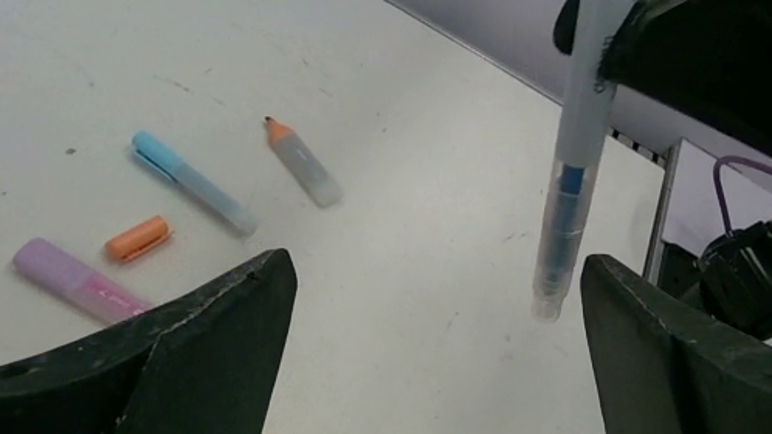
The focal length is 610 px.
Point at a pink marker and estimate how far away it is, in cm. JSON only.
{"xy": [42, 262], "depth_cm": 39.6}
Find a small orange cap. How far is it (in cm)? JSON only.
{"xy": [124, 247], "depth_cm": 42.1}
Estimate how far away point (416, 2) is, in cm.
78.3
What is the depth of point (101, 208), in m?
0.449
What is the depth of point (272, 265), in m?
0.136
